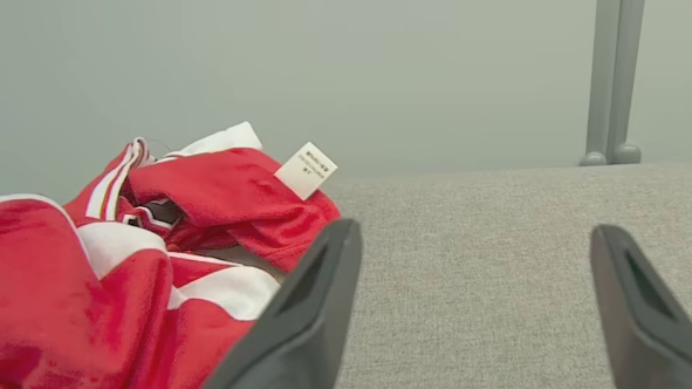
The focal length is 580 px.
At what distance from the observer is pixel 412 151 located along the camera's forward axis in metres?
0.759

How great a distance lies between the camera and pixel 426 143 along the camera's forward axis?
752 millimetres

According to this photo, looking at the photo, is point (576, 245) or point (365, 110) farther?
point (365, 110)

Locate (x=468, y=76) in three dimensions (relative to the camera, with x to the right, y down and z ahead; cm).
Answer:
(15.4, -14.8, 70.7)

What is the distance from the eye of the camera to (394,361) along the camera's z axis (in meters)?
0.270

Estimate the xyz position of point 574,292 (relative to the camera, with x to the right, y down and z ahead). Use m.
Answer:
(0.122, 0.053, 0.290)

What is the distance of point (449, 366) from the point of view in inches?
10.27

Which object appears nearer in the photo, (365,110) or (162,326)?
(162,326)

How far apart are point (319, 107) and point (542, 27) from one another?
0.963ft

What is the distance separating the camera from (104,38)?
0.726 m

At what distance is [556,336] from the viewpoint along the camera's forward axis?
0.264 metres

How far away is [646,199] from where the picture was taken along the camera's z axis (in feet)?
1.222

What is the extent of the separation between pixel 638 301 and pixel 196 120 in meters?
0.732

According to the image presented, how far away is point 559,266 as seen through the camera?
31.4 cm

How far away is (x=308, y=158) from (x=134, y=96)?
1.520 ft

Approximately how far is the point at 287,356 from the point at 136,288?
20.1cm

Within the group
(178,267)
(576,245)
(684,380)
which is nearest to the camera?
(684,380)

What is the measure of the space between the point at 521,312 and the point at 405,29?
48.1 centimetres

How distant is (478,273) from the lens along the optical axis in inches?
12.56

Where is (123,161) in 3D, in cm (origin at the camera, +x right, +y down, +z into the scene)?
(-13.7, -2.1, 39.3)

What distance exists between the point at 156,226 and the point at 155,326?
115mm

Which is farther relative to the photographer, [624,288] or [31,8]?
[31,8]

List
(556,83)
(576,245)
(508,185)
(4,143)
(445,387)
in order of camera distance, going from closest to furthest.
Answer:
(445,387), (576,245), (508,185), (556,83), (4,143)
